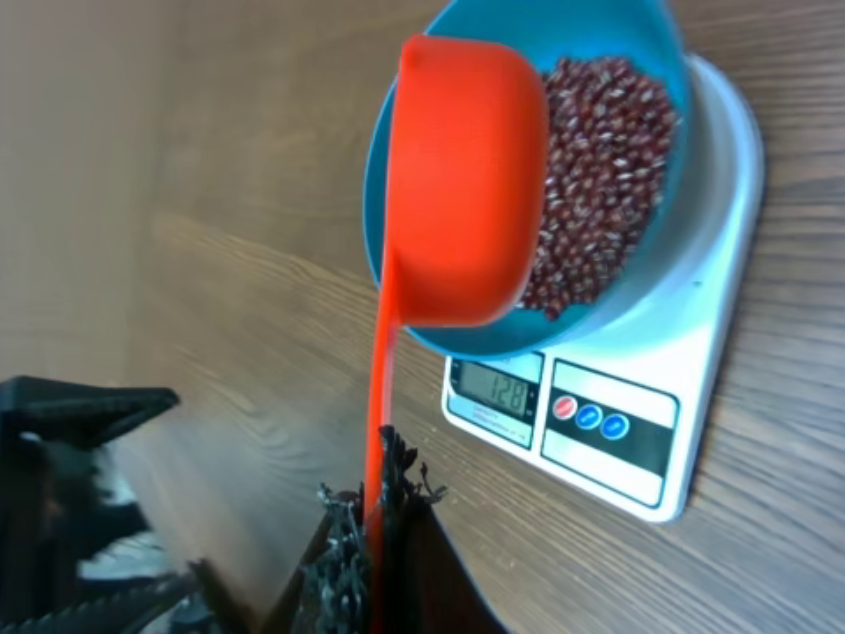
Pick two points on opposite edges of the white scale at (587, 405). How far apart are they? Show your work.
Actual span ≈ 20.1 cm
Edges: (545, 471), (736, 90)
Apparent span = √((736 - 545)² + (471 - 90)²) = 426 px
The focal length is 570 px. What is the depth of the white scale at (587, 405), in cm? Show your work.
Depth = focal length × actual span / apparent span = 570 × 20.1 / 426 = 26.9 cm
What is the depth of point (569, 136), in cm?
26.3
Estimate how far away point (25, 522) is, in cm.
27.3
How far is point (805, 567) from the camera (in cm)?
22.7
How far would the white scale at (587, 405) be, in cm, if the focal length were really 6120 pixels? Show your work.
Depth = focal length × actual span / apparent span = 6120 × 20.1 / 426 = 288.8 cm
